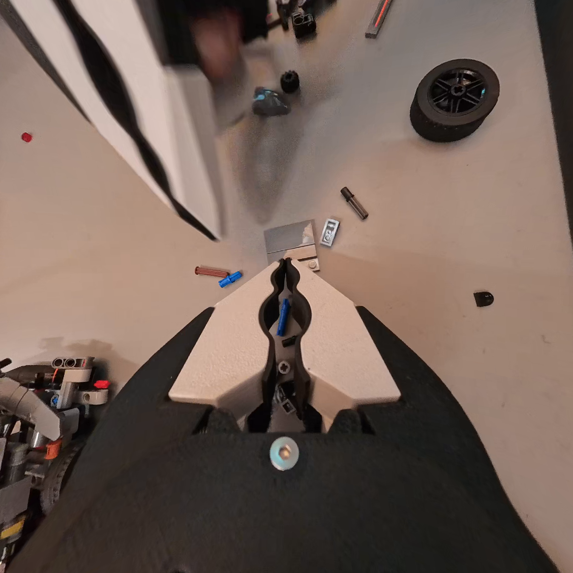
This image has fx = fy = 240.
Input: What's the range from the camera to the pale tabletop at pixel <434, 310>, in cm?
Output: Approximately 13.8 cm.
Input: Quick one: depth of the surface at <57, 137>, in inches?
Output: Roughly 8.5 in from the viewpoint.
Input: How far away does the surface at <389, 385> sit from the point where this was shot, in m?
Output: Its depth is about 0.066 m.
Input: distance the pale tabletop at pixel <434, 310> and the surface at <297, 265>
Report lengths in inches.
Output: It comes to 3.3 in.
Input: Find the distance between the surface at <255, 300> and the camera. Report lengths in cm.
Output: The camera is 9.8 cm from the surface at <255, 300>.
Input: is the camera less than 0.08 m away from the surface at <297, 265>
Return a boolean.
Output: false
